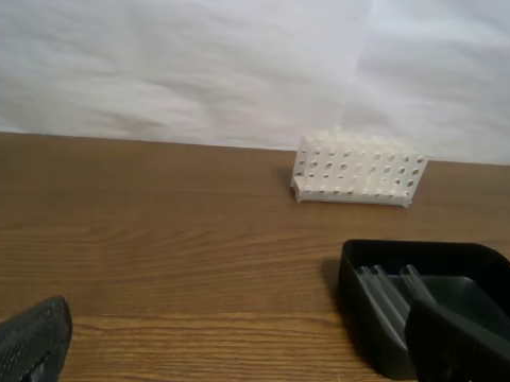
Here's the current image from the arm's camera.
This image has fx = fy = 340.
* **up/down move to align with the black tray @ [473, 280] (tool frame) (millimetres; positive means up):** -184
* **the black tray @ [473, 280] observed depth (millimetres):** 382
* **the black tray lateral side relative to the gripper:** right
